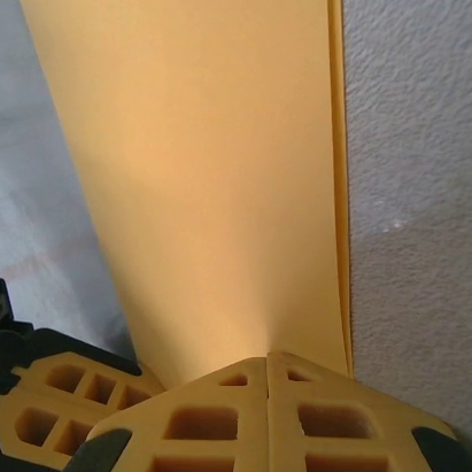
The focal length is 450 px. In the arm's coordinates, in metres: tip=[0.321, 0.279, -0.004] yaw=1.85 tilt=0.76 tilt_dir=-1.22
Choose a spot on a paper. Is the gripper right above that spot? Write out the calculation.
Paper: pixel (186, 48)
Where the gripper would land: (277, 373)
Offset right in the image ~ -0.018 m
Offset up in the image ~ 0.063 m
Image right, in the arm's axes = (cos(yaw), sin(yaw)) = (cos(1.85), sin(1.85)) = (-0.276, 0.961)
Image up, in the arm's axes = (-sin(yaw), cos(yaw)) = (-0.961, -0.276)
Move = offset right * image right + offset up * image up = -0.018 * (-0.276, 0.961) + 0.063 * (-0.961, -0.276) = (-0.056, -0.035) m
Target = tip + move = (0.321, 0.279) + (-0.056, -0.035) = (0.265, 0.244) m
Distance to move = sqrt((-0.056)**2 + (-0.035)**2) = 0.066 m
Lined up (within 0.02 m)? 0.066 >= 0.02, so no
